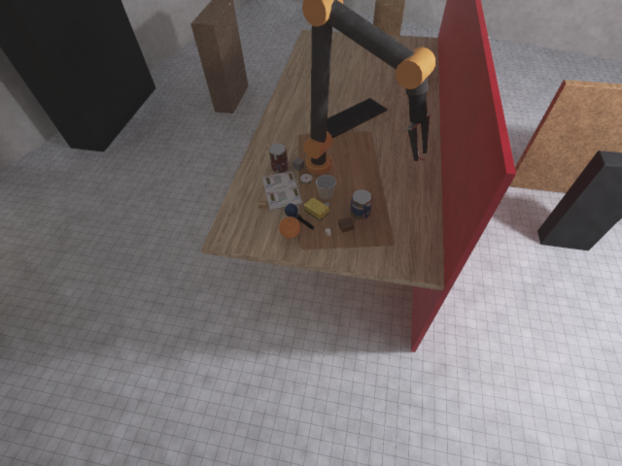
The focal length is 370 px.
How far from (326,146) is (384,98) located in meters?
0.643

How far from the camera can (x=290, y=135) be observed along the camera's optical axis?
176.2cm

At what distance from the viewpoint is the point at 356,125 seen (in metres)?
1.781

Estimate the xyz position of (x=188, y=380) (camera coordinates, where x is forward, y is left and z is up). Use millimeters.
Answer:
(1667, 562, -673)

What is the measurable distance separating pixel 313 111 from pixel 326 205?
0.358 metres

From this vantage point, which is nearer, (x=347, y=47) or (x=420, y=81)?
(x=420, y=81)

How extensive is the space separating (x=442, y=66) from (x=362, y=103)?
0.505 meters

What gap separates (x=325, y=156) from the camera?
1559 millimetres

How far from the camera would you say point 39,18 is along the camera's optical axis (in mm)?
2041

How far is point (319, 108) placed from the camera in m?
1.345

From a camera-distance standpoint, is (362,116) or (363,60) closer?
(362,116)

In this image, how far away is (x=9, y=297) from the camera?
1956 mm

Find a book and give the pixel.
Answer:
(281,190)

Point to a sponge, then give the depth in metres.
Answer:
(316, 209), 1.422 metres

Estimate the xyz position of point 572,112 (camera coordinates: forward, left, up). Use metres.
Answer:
(1.879, -1.349, 0.623)

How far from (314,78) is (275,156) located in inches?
14.94

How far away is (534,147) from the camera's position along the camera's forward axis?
208.0cm

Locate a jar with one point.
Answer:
[361, 204]

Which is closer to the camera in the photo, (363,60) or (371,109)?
(371,109)

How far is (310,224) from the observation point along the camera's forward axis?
139.7 cm

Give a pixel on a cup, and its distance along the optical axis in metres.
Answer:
[326,183], 1.509 metres
